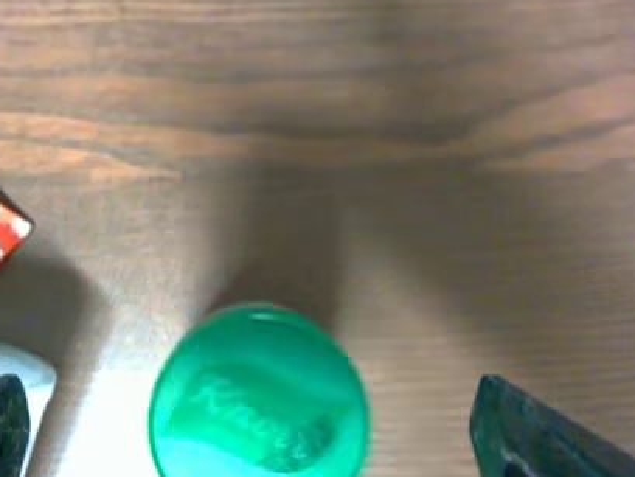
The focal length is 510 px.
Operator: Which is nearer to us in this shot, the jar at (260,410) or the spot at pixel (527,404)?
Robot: The spot at pixel (527,404)
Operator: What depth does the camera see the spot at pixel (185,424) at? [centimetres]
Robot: Roughly 14.0 cm
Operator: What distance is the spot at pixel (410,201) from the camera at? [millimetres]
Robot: Roughly 247 mm
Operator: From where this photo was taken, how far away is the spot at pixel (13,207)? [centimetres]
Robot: Roughly 21.8 cm
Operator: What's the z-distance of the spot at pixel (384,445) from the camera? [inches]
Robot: Roughly 9.1 in
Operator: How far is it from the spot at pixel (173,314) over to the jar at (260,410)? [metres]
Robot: Roughly 0.097 m
